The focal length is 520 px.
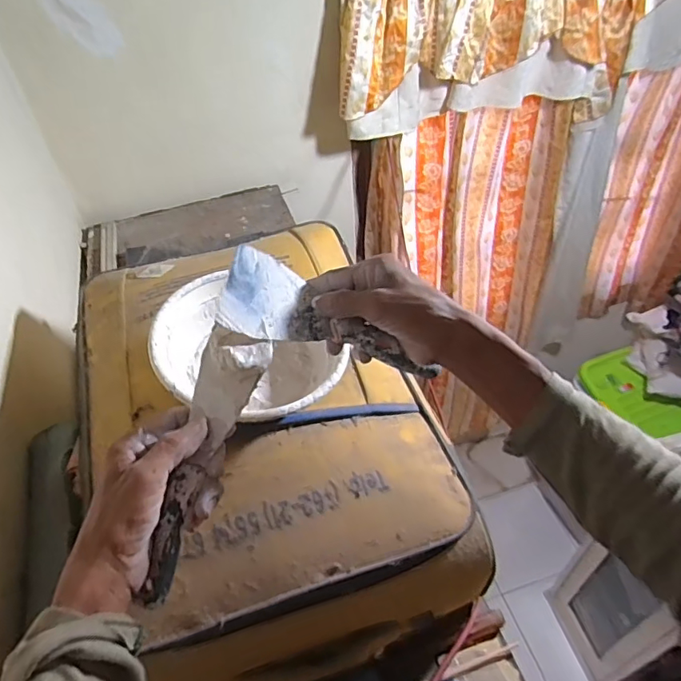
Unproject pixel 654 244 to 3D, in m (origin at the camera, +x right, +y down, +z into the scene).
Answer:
(1.217, -0.376, 2.080)

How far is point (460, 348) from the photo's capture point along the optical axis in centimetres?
40.6

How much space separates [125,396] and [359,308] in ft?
1.08

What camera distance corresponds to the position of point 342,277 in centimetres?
44.4

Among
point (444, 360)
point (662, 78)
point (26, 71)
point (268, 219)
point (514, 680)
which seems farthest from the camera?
point (662, 78)

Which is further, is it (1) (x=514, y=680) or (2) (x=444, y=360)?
(1) (x=514, y=680)

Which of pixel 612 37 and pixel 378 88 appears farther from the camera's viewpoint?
pixel 612 37

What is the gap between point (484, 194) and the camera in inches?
67.67

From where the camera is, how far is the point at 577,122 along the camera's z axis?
1526mm

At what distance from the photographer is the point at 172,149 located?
1289 mm

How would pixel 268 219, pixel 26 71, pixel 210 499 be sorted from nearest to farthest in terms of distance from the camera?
pixel 210 499 < pixel 26 71 < pixel 268 219

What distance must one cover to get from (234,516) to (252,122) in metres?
1.09

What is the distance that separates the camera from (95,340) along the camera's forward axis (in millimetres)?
675

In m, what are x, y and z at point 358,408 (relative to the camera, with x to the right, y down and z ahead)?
(0.019, 0.076, 0.598)

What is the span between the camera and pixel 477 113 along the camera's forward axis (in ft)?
4.97

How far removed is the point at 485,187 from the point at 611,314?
0.99 m

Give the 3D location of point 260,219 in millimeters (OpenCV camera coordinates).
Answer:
(-209, -315, 1334)

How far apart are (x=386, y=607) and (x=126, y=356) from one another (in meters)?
0.41

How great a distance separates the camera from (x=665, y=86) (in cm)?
166.1

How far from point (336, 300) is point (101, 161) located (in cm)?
106.1

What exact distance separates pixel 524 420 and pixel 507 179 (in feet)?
4.81

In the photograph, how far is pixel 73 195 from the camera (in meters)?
1.26

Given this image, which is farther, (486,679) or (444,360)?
(486,679)
